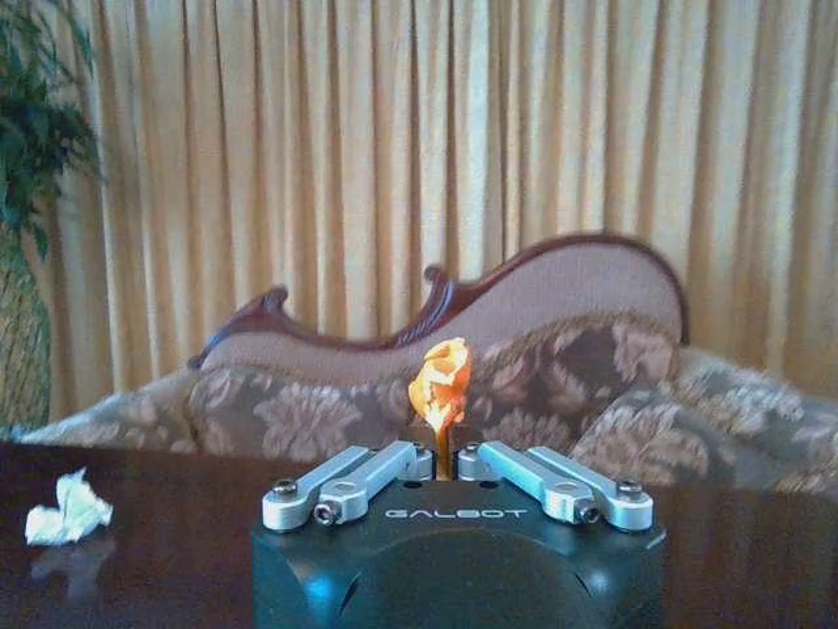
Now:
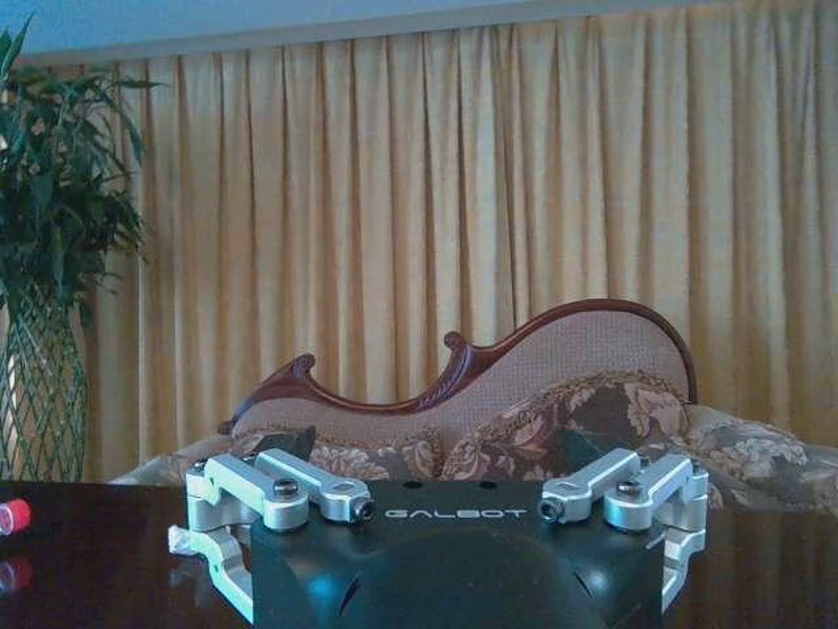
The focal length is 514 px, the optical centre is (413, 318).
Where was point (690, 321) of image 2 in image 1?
[689, 258]
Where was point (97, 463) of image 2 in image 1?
[72, 393]
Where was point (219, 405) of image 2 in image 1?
[194, 338]
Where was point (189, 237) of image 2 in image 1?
[154, 157]
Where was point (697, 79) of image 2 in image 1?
out of view
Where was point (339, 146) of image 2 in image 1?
[316, 54]
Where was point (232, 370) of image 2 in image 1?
[207, 301]
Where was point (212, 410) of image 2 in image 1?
[187, 343]
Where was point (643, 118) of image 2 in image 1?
[656, 27]
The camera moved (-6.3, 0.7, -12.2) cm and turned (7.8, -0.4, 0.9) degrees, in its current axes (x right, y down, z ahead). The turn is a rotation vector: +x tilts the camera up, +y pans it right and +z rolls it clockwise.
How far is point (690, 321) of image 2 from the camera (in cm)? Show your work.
Same point in image 1: (689, 258)
Lens distortion: small
Without the rotation = (689, 258) rotated by (-7.8, 0.4, -0.9) degrees = (691, 324)
Shift in y = 324 - 321 = 3 px, too small to triangulate
Depth by eye ≈ 222.1 cm
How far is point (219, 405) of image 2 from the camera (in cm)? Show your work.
Same point in image 1: (194, 338)
Lens distortion: small
Without the rotation = (194, 338) rotated by (-7.8, 0.4, -0.9) degrees = (196, 412)
Shift in x = 196 - 219 = -23 px
Pixels from centre = 196 - 413 = -217 px
Depth = (focal length * move right - pixels from centre * move ahead) / shift = (514 * (-6.3) - (-217) * (-12.2)) / (-23) = (-3238.2 - 2647.4) / (-23) = -5885.6 / (-23) = 255.9 cm
